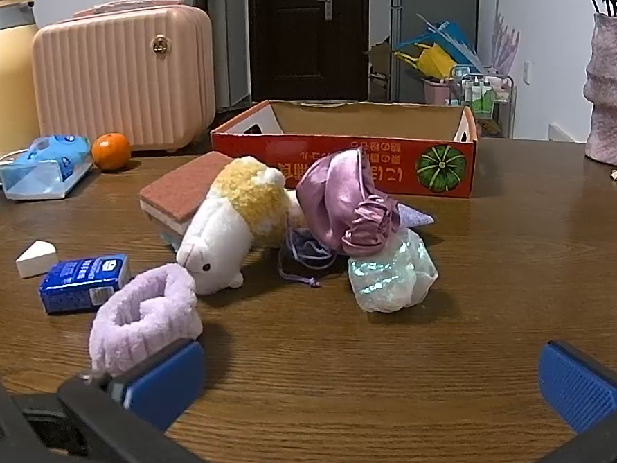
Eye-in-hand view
<question>If a level laser beam moves downward across the image from its top, which of the purple satin scrunchie located at [346, 211] or the blue tissue pack located at [85, 283] does it cross first? Return JSON.</question>
<answer>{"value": "the purple satin scrunchie"}</answer>
<question>Would a rightward swipe starting at the purple satin scrunchie located at [346, 211], as seen by the camera, head toward the blue tissue pack located at [85, 283]? Return JSON.</question>
<answer>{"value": "no"}</answer>
<question>Reading the photo as a north-up map, which of the purple satin scrunchie located at [346, 211] or the blue tissue pack located at [85, 283] would you reach first when walking in from its northern edge? Return JSON.</question>
<answer>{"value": "the purple satin scrunchie"}</answer>
<question>Which way in the image would the purple satin scrunchie located at [346, 211] need to slide to cover the blue tissue pack located at [85, 283], left or right? Return JSON.</question>
<answer>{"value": "left"}</answer>
